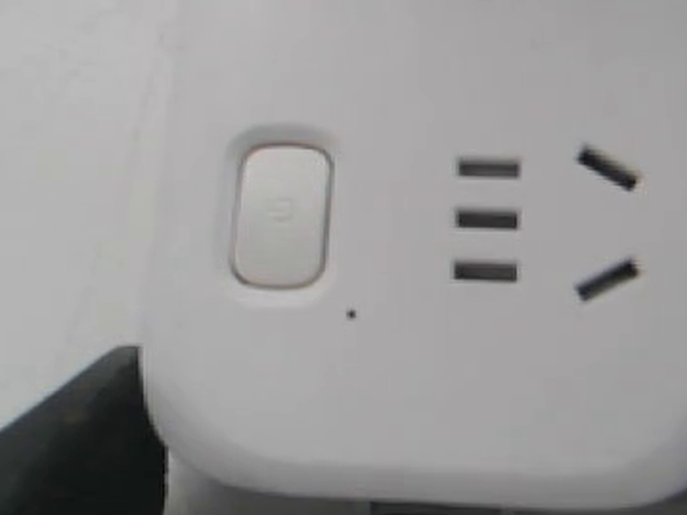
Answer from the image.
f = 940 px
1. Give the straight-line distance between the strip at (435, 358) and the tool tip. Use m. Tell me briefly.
Distance from the fingertips to the strip at (435, 358): 0.03 m.
